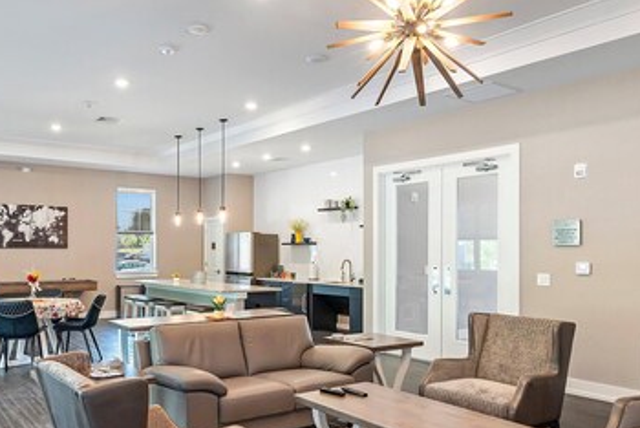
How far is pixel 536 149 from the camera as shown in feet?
19.6

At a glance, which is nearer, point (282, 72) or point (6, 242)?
point (282, 72)

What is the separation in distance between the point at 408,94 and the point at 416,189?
4.54 ft

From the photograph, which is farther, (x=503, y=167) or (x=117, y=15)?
(x=503, y=167)

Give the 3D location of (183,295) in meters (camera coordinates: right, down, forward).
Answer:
(-1.86, 1.11, 7.57)

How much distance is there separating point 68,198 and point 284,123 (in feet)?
15.9

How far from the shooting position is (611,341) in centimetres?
541

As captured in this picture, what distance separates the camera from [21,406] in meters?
4.49

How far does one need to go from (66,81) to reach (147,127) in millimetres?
2247

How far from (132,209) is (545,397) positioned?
8.68 m

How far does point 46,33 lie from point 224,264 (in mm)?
6779

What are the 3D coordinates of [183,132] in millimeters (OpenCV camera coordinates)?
(-2065, -1218, 8489)

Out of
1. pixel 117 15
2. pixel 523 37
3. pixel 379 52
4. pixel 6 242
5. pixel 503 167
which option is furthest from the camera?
pixel 6 242

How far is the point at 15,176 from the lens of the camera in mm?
9371

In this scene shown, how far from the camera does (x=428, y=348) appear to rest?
270 inches

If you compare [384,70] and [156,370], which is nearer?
[156,370]

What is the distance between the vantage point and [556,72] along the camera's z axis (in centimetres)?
543

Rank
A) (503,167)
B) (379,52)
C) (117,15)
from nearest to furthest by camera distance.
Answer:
(379,52), (117,15), (503,167)

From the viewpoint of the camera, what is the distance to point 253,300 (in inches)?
322

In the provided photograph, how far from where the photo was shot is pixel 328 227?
9822 mm

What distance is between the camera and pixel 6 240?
917 centimetres

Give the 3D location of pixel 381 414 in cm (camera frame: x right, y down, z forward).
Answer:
(31, 107, 308)

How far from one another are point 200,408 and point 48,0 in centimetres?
307
